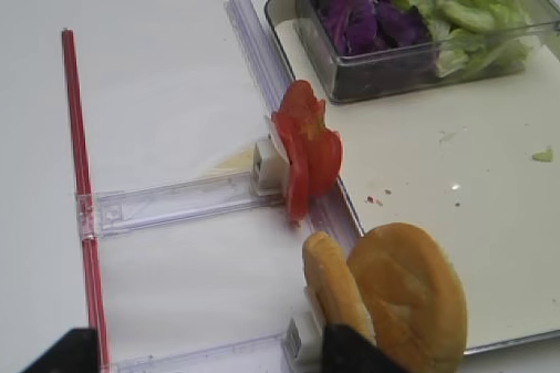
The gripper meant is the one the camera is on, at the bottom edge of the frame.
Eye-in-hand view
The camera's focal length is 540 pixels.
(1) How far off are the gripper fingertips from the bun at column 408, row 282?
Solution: 7.4 inches
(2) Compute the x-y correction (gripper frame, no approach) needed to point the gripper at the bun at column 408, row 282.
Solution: 4.1 inches to the right, 2.0 inches down
